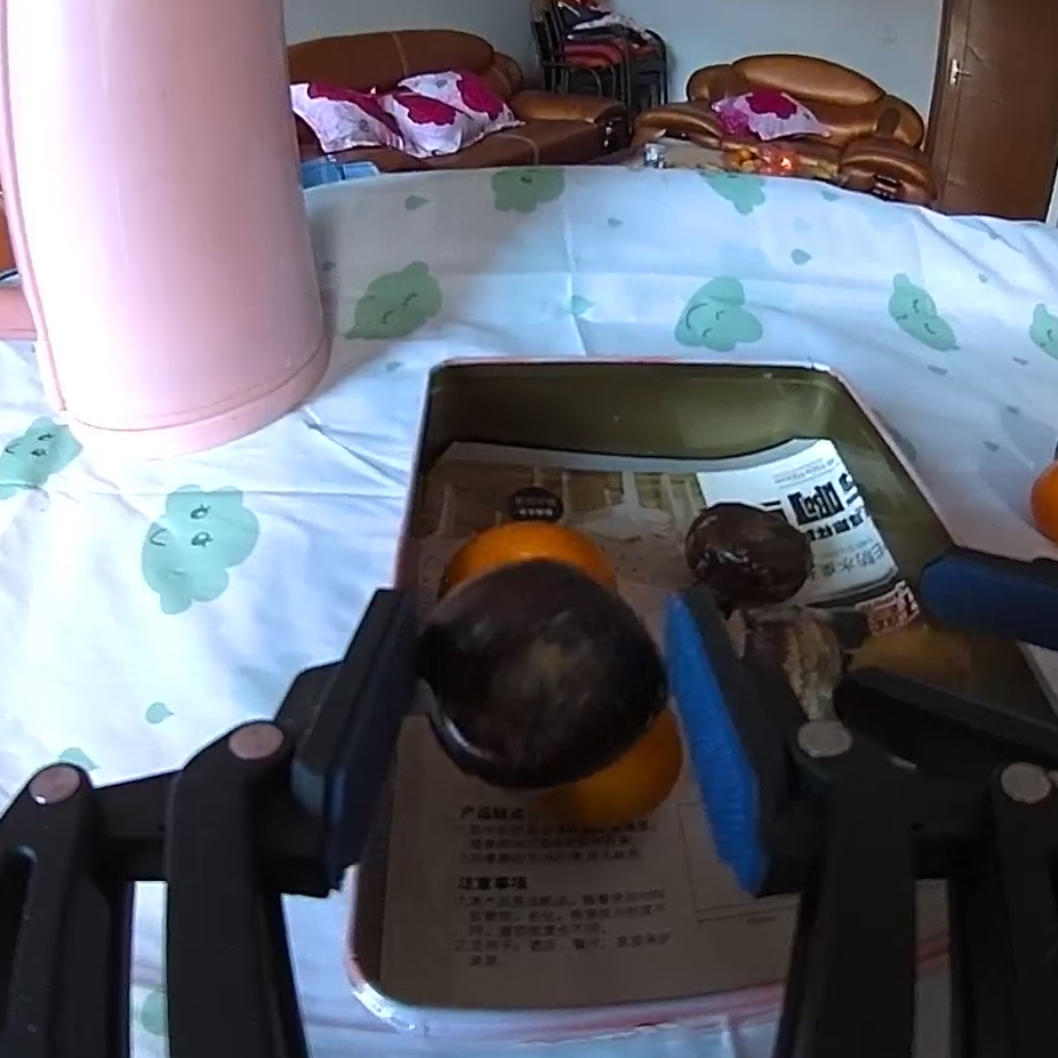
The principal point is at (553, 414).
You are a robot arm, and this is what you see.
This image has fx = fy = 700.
Operator: Where is the pink kettle located with respect to the camera? Answer as x, y, z in millimeters, with axes x right, y down, z forward.
Robot: (-143, -145, 182)
